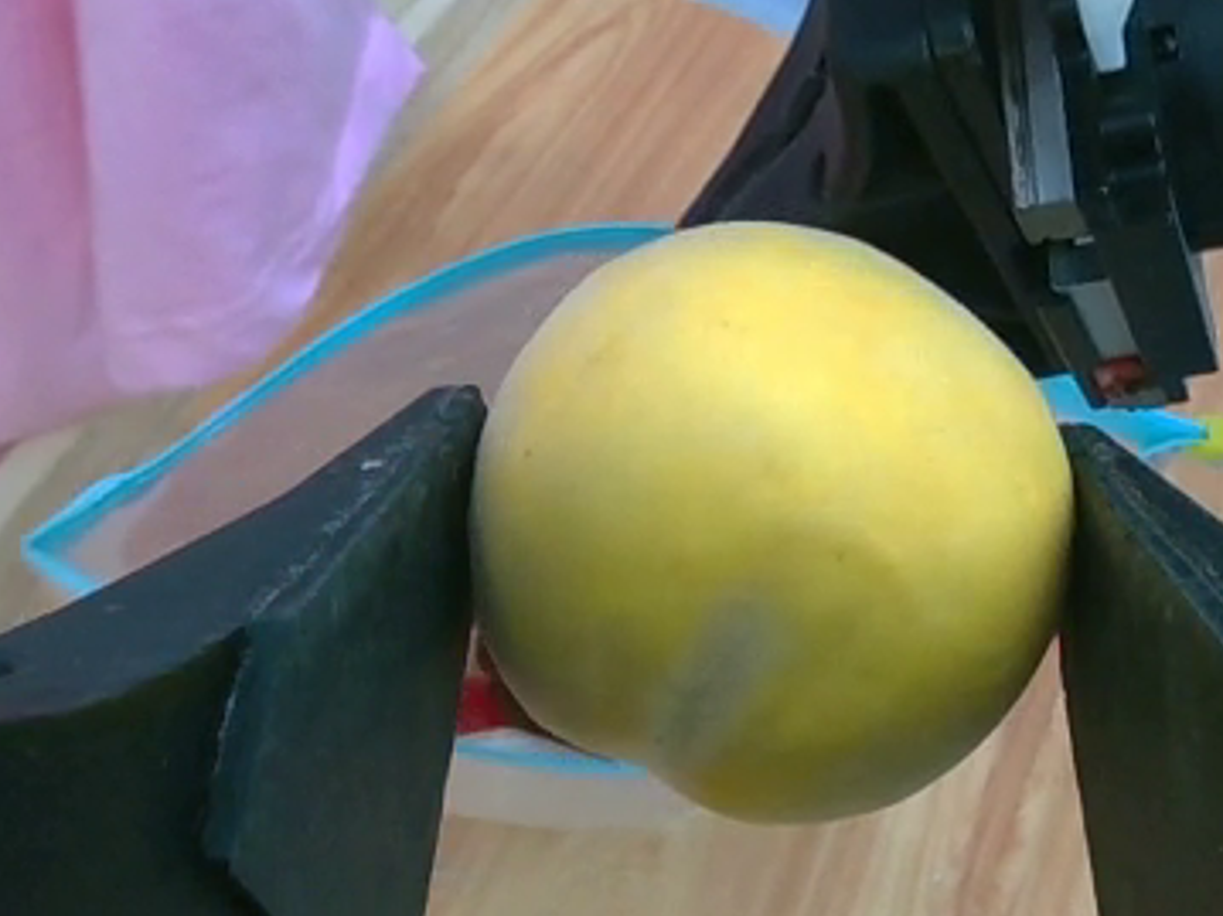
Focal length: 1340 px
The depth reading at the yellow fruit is 10.8cm.
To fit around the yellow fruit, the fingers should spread 5.5cm.
